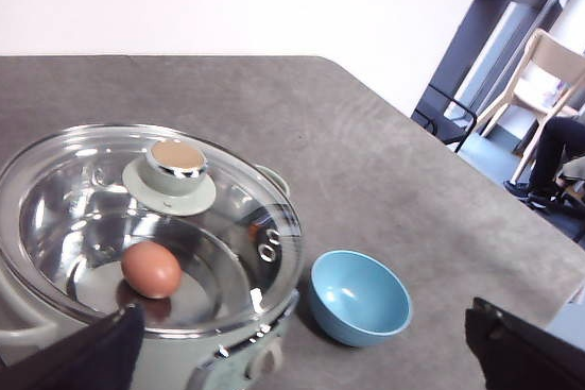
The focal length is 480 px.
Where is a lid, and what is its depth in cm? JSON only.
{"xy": [92, 191], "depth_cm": 42.7}
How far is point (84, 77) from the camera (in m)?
0.752
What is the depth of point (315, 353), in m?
0.510
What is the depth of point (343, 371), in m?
0.506
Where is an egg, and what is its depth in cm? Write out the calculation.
Location: (152, 270)
Opposite edges: (129, 248), (173, 292)
Apparent span = √((173 - 129)² + (292 - 248)²) = 62 px
Physical span ≈ 5.9 cm
Depth = focal length · physical span / apparent span = 480 · 5.9 / 62 = 45.7 cm
